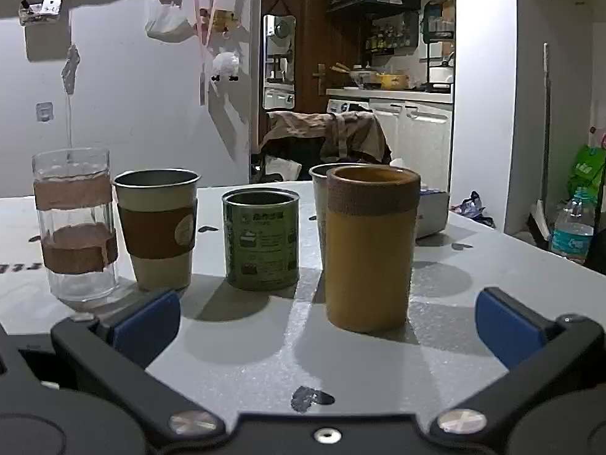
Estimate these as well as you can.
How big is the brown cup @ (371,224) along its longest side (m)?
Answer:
About 0.131 m.
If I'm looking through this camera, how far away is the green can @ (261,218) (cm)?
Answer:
39.0 cm from the camera.
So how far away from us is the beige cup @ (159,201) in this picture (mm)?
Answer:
That's 363 mm.
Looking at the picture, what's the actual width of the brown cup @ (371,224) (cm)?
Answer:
About 6.5 cm across.
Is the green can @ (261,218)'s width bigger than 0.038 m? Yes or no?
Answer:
Yes
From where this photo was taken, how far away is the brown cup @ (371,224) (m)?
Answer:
Depth: 0.315 m.
